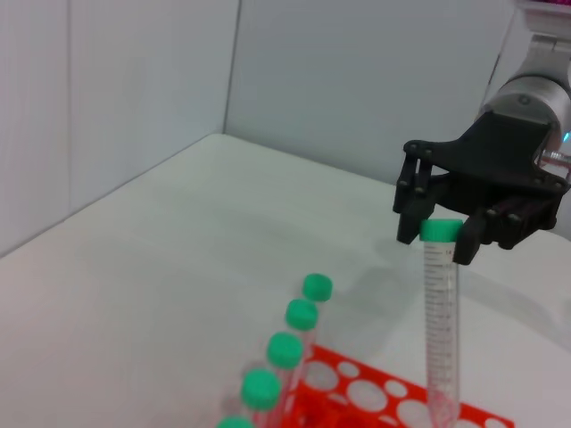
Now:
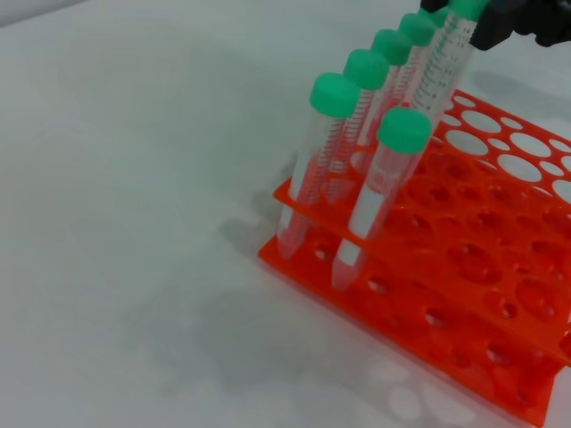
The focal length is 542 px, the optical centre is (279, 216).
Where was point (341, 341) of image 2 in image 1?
out of view
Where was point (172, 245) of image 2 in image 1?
out of view
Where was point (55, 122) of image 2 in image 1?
out of view
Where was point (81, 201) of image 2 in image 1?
out of view
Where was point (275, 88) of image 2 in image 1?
[159, 363]
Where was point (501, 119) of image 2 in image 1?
[385, 386]
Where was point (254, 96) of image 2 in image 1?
[137, 381]
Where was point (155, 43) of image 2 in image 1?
[27, 331]
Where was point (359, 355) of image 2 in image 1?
out of view
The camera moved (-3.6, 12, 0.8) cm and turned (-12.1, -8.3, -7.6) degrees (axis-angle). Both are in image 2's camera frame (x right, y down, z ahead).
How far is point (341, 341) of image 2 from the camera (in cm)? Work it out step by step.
Match in image 1: out of view, so can't triangulate
Estimated depth ≈ 28.2 cm
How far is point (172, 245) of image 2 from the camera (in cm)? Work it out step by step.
Match in image 1: out of view, so can't triangulate
Estimated depth ≈ 30.4 cm
